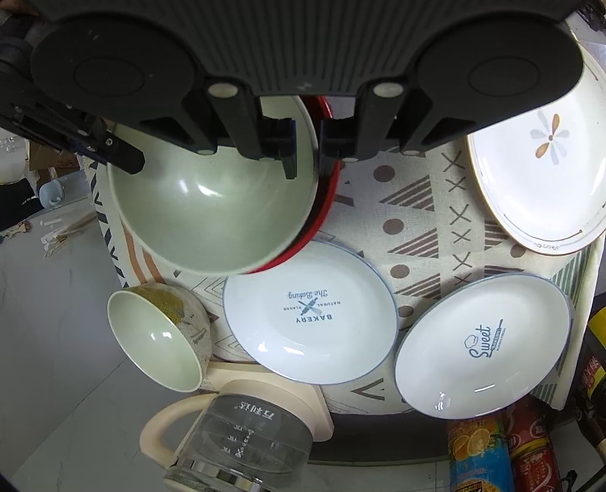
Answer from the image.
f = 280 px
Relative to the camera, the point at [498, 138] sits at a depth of 0.180m.
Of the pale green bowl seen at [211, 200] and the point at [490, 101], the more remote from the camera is the pale green bowl seen at [211, 200].
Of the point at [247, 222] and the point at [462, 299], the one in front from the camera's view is the point at [247, 222].
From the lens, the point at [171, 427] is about 0.472m away.
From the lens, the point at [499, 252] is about 0.217m away.
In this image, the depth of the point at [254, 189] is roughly 0.207m.
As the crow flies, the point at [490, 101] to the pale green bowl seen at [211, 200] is 0.200m.
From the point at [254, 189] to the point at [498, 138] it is 0.202m.
